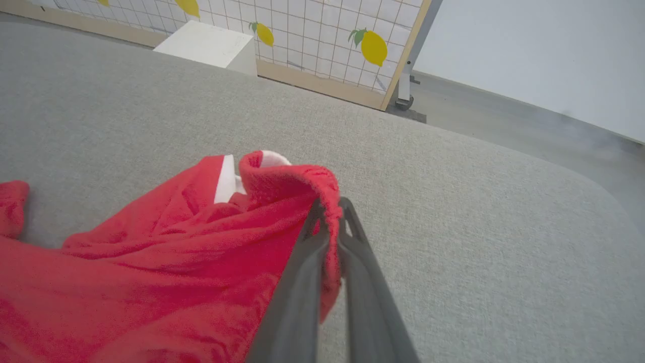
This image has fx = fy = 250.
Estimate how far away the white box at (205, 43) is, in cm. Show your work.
Real span ≈ 24.8 cm
Opposite edges: (171, 35), (255, 56)
Span in pixels = √((255 − 171)² + (56 − 35)²) = 87 px
Distance = focal length × real span / span in pixels = 250 × 24.8 / 87 = 71.3 cm
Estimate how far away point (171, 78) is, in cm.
29.8
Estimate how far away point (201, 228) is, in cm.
15.8
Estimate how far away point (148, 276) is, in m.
0.15
